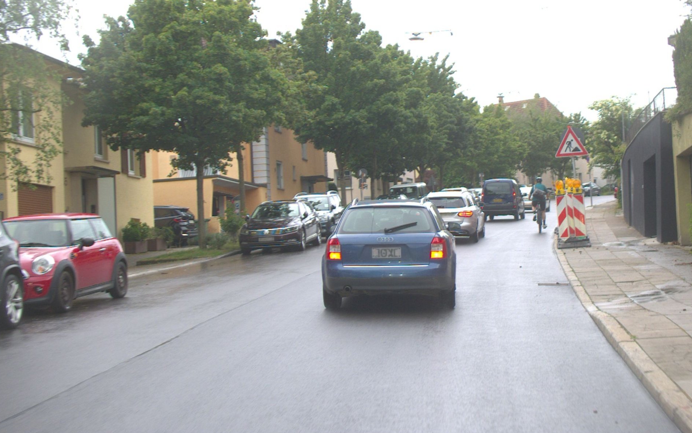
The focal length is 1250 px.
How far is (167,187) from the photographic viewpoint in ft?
169

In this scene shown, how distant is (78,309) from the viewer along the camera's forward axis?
17386 mm

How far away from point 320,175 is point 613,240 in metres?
35.5

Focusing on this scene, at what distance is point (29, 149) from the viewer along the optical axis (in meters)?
29.4

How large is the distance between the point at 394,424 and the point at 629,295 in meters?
9.41

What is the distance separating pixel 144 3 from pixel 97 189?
6.29 meters

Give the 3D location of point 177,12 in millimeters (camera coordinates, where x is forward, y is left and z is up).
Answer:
(35831, 4816, 5805)

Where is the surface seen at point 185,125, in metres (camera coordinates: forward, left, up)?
(35.64, 4.58, 2.58)

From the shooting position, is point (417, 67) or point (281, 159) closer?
point (281, 159)

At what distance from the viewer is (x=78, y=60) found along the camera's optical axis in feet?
101

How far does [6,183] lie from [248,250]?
724 centimetres

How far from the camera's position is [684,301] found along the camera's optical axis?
15278mm

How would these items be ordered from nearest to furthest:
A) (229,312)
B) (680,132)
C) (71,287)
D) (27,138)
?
(229,312) < (71,287) < (680,132) < (27,138)

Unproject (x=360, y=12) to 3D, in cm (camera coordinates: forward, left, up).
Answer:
(5803, -68, 937)

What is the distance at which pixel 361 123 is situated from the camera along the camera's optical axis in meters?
55.7

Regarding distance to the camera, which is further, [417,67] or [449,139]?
[449,139]

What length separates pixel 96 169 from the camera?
38.6 meters

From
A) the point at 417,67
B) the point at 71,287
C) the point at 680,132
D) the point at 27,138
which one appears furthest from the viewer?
the point at 417,67

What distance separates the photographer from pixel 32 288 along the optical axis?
15.7 m

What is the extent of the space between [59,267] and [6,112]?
15.6 meters

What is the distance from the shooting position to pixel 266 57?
3626cm

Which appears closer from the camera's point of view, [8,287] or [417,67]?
[8,287]

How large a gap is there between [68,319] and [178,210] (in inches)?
1254
